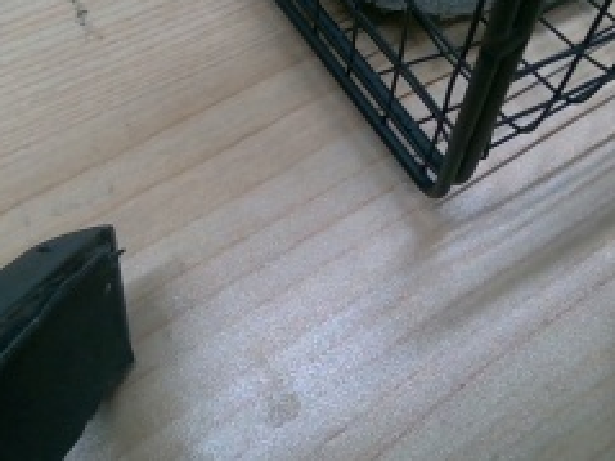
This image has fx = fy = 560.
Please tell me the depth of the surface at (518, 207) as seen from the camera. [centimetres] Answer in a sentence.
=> Measured from the camera, the surface at (518, 207) is 10.8 centimeters away.
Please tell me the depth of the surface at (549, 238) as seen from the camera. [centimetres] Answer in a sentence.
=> Measured from the camera, the surface at (549, 238) is 10.5 centimeters away.
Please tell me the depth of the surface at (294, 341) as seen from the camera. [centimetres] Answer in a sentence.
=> Measured from the camera, the surface at (294, 341) is 10.0 centimeters away.
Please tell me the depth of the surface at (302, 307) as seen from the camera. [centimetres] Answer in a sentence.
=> Measured from the camera, the surface at (302, 307) is 10.2 centimeters away.
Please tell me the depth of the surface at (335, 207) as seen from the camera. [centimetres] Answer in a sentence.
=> Measured from the camera, the surface at (335, 207) is 11.0 centimeters away.
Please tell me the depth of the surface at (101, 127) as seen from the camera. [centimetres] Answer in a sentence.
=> Measured from the camera, the surface at (101, 127) is 12.2 centimeters away.
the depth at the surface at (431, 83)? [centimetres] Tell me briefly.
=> The scene depth at the surface at (431, 83) is 12.2 centimeters.
